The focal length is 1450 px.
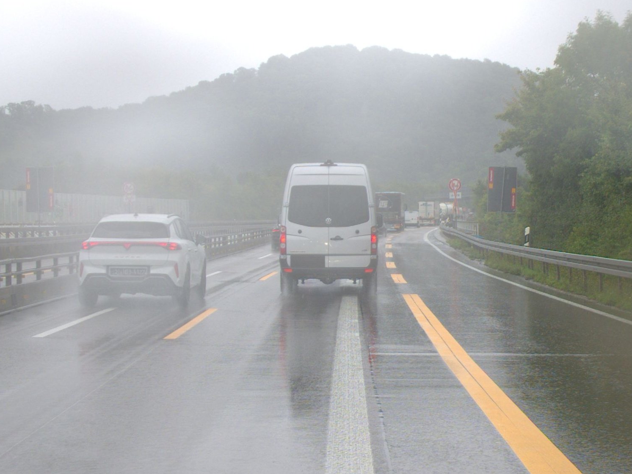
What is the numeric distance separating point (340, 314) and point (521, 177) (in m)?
36.6

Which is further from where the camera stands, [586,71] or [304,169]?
[586,71]

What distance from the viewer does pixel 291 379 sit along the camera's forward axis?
92.4ft

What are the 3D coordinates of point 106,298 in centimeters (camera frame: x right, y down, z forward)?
(-335, 98, 2331)

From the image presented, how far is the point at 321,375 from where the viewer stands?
28.1 metres

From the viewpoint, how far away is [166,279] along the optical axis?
23379 millimetres

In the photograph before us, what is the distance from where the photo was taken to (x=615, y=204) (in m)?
53.3

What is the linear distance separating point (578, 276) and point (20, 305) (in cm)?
1446

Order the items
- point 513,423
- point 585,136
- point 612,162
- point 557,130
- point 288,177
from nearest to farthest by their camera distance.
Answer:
point 513,423, point 288,177, point 612,162, point 585,136, point 557,130

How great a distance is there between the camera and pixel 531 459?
9.33 meters

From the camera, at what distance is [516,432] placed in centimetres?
1052

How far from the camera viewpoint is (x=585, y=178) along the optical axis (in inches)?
2321

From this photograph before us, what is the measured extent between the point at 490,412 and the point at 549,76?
5605 cm

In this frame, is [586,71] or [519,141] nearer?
[586,71]

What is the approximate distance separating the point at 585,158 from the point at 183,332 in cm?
3810

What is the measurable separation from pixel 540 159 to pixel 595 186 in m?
11.2

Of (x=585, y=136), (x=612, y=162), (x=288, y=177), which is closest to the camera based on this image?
(x=288, y=177)

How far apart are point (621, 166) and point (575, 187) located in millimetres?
12805

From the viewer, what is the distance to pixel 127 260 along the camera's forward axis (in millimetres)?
23344

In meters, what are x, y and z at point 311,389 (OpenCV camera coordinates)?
(-0.09, 2.92, 28.08)

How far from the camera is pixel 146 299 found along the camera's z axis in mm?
23744

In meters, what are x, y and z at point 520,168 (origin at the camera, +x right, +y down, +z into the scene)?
(8.97, -2.98, 63.50)

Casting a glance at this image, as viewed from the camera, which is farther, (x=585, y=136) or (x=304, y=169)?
(x=585, y=136)
